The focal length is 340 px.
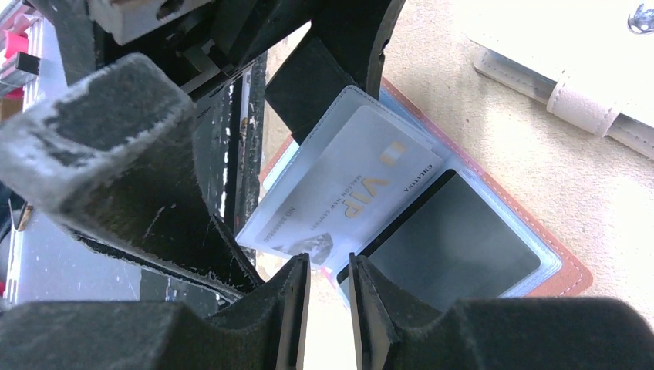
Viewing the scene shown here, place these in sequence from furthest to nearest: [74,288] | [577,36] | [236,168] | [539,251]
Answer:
[74,288], [236,168], [539,251], [577,36]

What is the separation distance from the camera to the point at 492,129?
0.503 ft

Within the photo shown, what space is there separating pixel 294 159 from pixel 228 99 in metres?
0.15

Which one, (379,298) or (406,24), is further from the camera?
(406,24)

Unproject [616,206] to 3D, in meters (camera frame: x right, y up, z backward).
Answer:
(0.108, -0.007, -0.126)

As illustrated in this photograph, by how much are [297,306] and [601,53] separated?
129mm

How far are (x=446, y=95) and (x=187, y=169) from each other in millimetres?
141

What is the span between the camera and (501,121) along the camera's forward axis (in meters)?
0.15

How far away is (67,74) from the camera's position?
0.08m

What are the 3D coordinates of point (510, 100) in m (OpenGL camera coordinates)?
(0.080, 0.040, -0.150)

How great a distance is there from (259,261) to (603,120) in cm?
20.4

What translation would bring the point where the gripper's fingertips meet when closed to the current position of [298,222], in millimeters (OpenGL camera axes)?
(-14, 20, -15)

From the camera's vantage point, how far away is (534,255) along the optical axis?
131mm

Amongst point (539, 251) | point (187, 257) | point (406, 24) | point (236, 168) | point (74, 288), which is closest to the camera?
point (187, 257)

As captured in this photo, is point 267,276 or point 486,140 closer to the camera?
point 486,140

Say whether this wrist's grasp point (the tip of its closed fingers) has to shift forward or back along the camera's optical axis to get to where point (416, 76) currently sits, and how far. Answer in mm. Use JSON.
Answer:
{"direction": "forward", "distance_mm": 31}

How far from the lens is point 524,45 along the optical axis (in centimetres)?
12.2

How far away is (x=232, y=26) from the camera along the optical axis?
8.9cm

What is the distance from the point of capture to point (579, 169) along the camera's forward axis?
0.437 ft

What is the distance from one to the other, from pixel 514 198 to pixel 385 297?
0.09 metres

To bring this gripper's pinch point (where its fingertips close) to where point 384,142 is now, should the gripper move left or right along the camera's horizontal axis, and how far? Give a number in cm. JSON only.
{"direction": "right", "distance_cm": 2.4}

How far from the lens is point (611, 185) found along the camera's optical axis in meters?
0.13

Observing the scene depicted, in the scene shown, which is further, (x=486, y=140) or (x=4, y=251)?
(x=4, y=251)

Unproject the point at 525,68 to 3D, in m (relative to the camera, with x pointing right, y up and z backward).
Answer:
(0.076, 0.047, -0.130)

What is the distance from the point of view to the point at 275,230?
0.16 metres

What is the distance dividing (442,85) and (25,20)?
2.580 feet

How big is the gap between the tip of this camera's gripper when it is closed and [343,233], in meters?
0.03
